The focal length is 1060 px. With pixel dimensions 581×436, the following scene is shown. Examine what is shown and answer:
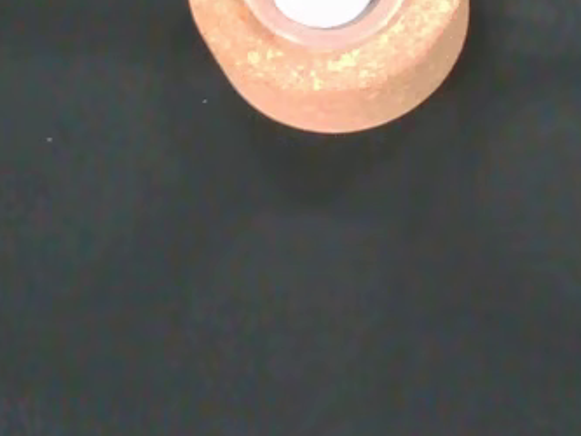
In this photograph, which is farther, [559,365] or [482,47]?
[482,47]

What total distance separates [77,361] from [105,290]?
0.068 ft

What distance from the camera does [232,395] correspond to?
0.967 ft

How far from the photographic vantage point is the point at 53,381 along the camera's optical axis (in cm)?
30.5

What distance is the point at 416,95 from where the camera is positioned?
303mm

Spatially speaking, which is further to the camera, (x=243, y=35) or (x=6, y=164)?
(x=6, y=164)

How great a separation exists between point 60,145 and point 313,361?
10.1cm

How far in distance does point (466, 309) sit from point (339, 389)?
41mm

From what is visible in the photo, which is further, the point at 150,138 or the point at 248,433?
the point at 150,138

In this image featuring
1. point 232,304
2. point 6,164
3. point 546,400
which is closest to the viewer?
point 546,400

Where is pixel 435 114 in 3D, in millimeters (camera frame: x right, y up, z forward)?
(42, 30, 307)

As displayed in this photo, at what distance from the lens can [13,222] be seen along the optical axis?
320 mm

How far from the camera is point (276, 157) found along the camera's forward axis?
1.024 feet

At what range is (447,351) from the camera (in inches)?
11.31

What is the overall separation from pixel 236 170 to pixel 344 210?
0.034 meters

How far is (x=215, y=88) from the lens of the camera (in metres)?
0.322

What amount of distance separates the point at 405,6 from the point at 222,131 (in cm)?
6.7

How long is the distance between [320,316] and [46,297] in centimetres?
7.8

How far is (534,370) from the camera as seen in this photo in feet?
0.924

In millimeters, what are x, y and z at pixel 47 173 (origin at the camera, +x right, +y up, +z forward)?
(-71, 13, 323)

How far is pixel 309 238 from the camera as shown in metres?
0.303

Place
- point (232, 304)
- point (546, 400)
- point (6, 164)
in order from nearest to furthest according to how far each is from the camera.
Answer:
point (546, 400) < point (232, 304) < point (6, 164)

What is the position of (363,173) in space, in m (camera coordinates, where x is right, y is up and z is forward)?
(0.021, 0.013, 0.306)
